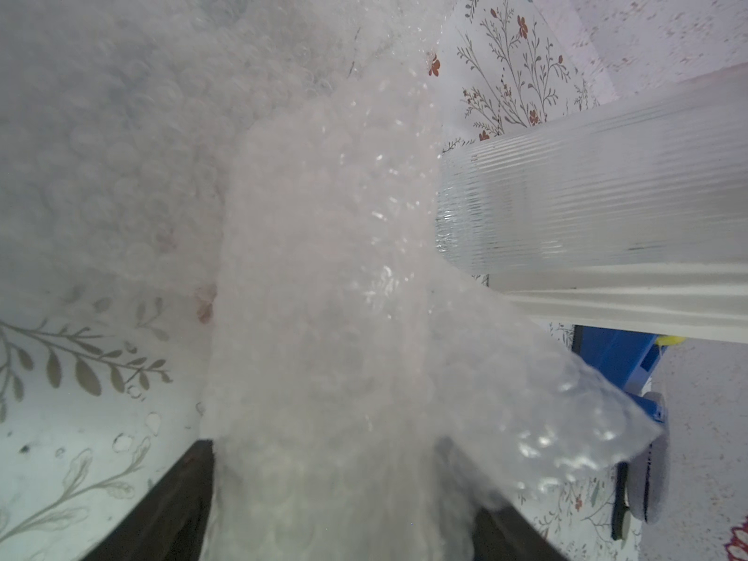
the bubble wrap at pixel (151, 145) left-right offset	Left 0.070 m.
gripper-frame vertical shift to the bubble wrap at pixel (151, 145)	Up 0.076 m.
depth of the bubble wrap at pixel (151, 145)	0.120 m.
